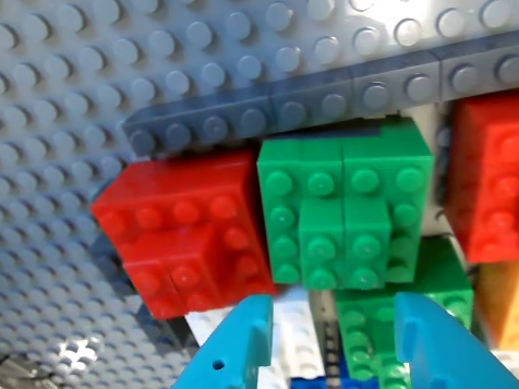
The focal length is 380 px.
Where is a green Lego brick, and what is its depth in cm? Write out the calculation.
Pixel: (367, 219)
Opposite edges: (366, 289), (368, 197)
Size in the image = √((368 - 366)² + (289 - 197)²) = 92 px
True size ≈ 1.6 cm
Distance = focal length × true size / size in the image = 380 × 1.6 / 92 = 6.6 cm
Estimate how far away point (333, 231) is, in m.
0.063
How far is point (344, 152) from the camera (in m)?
0.067
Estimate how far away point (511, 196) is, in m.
0.065
